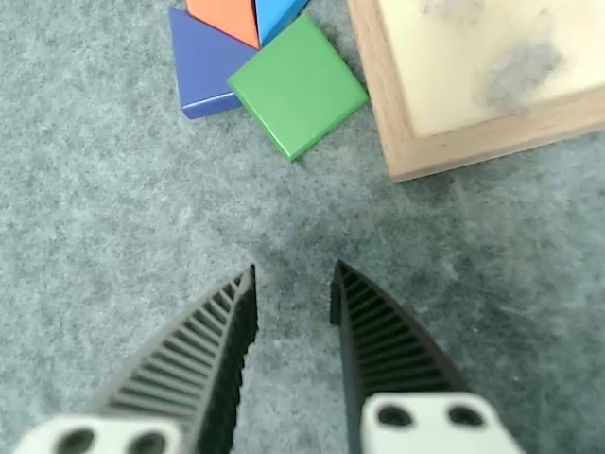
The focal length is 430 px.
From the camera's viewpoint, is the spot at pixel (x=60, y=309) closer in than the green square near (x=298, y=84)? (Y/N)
N
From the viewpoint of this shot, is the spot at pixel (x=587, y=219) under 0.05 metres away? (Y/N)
N
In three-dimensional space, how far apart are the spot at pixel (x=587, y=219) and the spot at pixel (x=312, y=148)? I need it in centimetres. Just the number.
8.8
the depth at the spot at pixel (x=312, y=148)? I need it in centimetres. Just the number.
15.0
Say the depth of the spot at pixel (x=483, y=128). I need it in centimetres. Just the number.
12.9
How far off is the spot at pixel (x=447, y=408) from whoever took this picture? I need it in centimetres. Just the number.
7.2
